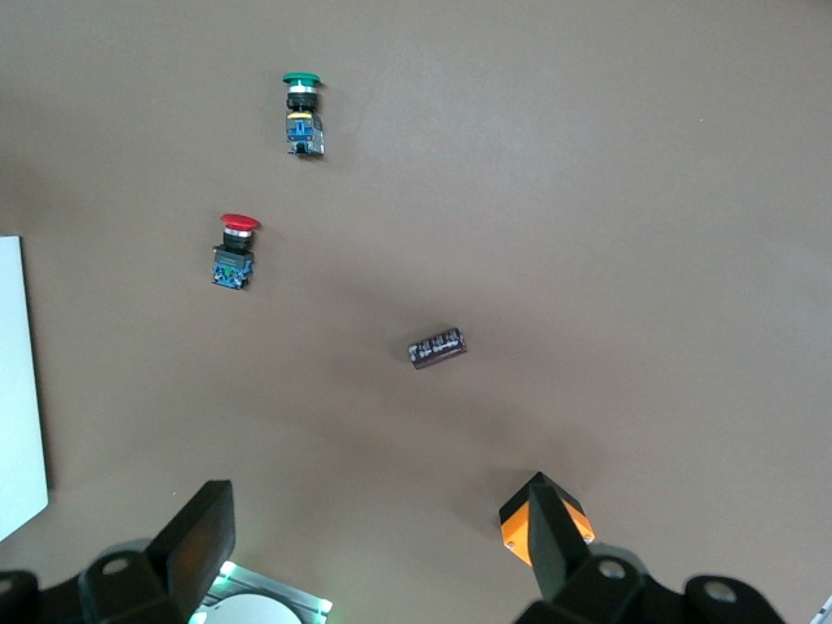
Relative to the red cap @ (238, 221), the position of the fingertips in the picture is lower.
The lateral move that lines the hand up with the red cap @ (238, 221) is 18.1 centimetres left.
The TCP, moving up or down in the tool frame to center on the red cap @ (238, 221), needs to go 11.5 centimetres up.
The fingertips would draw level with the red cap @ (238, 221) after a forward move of 39.6 centimetres.
